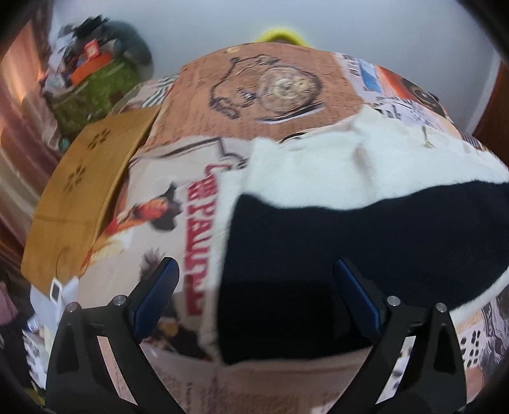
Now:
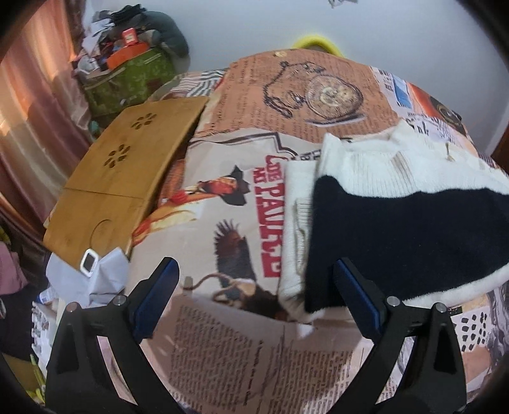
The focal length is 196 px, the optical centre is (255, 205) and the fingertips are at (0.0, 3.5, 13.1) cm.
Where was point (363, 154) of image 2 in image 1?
[310, 153]
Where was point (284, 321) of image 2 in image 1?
[214, 364]
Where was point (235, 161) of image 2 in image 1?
[172, 177]
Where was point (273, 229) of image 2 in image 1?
[200, 257]
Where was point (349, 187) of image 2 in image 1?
[284, 199]
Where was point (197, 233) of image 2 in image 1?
[125, 266]
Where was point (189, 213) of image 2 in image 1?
[118, 245]
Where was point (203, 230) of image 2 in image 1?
[130, 262]
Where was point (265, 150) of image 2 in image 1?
[207, 159]
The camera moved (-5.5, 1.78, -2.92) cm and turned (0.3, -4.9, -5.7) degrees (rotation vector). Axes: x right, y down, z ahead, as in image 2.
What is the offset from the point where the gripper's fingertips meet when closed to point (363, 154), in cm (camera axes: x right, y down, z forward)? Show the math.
Match in image 1: (310, 153)
Lens distortion: too large to triangulate
Depth: about 20.4 cm
Right of the camera: about 13.0 cm
Down from the camera: about -6.2 cm
From the fingertips = (right, down, depth) - fingertips = (13.0, -6.2, 20.4) - (0.0, 3.5, 13.1) = (13.0, -9.7, 7.3) cm
Between the fingers? no
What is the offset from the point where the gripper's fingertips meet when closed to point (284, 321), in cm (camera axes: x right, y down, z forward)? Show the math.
Match in image 1: (214, 364)
Lens distortion: too large to triangulate
Depth: about 13.6 cm
Right of the camera: about 2.3 cm
Down from the camera: about 9.3 cm
From the fingertips = (right, down, depth) - fingertips = (2.3, 9.3, 13.6) - (0.0, 3.5, 13.1) = (2.3, 5.8, 0.5) cm
Between the fingers? no
